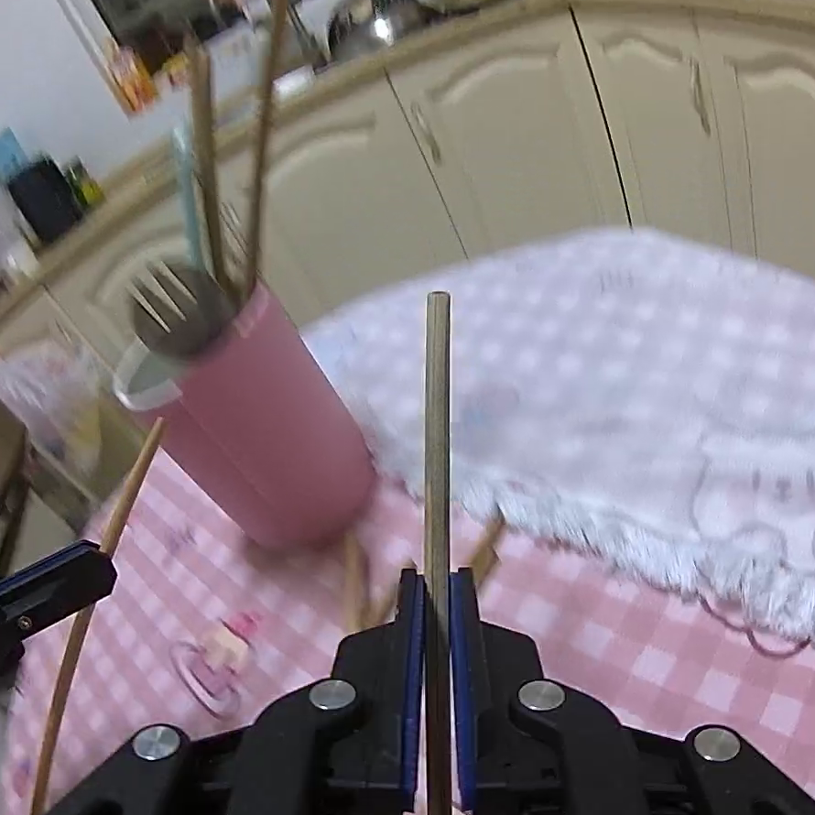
[INFO] gripper opening for the pink cup at 256,423: 0.074 metres.
[INFO] viewer distance to the white fringed towel at 679,411: 0.230 metres.
[INFO] the pink cup at 256,423 depth estimate: 0.217 metres.
